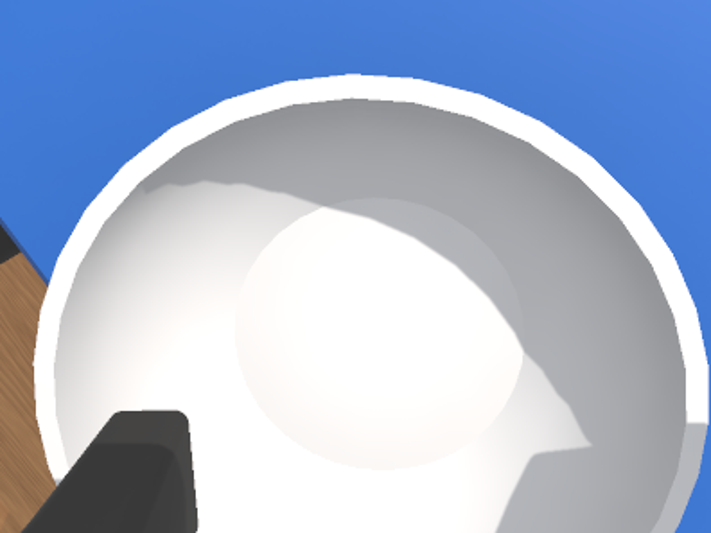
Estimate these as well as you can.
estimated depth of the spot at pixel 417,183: 5.8 in
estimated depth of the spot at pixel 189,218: 5.7 in
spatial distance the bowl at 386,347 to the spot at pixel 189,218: 1.6 in
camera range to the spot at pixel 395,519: 6.4 in
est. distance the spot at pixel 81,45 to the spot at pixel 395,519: 3.9 in
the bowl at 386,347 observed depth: 6.3 in
